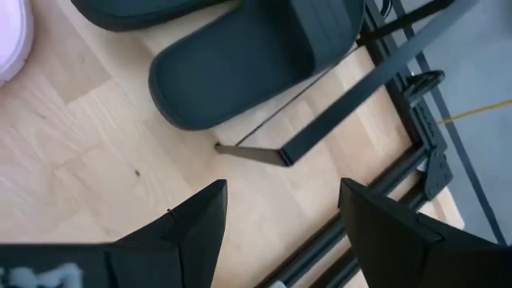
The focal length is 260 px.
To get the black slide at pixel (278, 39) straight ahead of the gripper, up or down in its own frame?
up
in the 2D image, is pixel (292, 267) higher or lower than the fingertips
lower
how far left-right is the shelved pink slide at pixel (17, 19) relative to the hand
left by 208 millimeters
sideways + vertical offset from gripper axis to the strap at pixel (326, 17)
right by 50 millimeters and up by 81 millimeters
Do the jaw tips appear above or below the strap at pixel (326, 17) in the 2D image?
below
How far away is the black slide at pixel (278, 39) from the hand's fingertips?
about 171 millimeters
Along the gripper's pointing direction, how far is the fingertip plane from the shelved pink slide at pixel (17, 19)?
about 139 millimeters
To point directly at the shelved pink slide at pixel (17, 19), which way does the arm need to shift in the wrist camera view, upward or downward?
up
